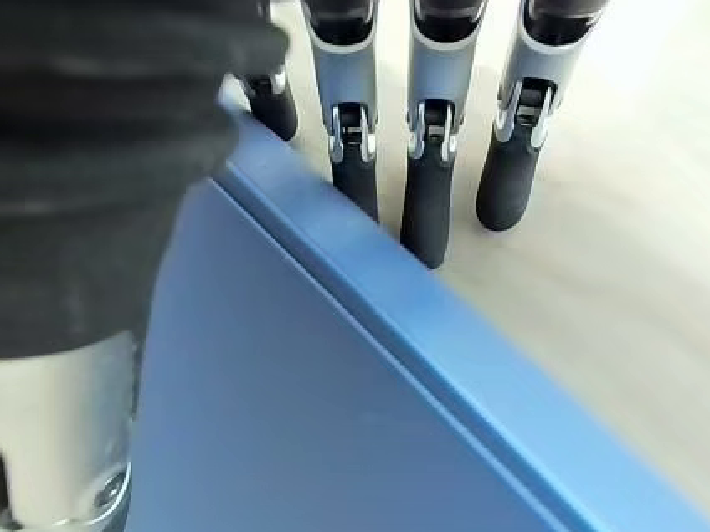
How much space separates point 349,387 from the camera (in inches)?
4.14

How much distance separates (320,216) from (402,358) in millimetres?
34

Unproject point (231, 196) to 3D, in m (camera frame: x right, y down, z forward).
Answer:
(-0.027, -0.015, 0.111)

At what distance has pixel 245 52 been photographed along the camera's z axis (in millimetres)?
58

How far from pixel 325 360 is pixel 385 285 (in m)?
0.020

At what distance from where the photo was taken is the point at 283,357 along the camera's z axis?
0.111 m

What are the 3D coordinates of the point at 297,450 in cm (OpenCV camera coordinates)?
(-1.2, 3.9, 11.3)

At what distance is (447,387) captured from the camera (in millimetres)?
95

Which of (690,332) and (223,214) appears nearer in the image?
(223,214)

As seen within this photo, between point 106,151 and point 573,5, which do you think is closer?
point 106,151

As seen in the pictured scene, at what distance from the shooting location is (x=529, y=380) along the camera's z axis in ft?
0.322

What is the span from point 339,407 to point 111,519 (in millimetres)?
47

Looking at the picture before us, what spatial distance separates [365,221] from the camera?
0.380ft

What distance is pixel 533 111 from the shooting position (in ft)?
0.397

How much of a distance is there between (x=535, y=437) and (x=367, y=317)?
3.5 cm

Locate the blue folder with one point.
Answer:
(364, 474)

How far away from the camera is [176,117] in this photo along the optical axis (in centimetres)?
5.2

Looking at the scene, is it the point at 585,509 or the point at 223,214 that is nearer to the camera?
the point at 585,509
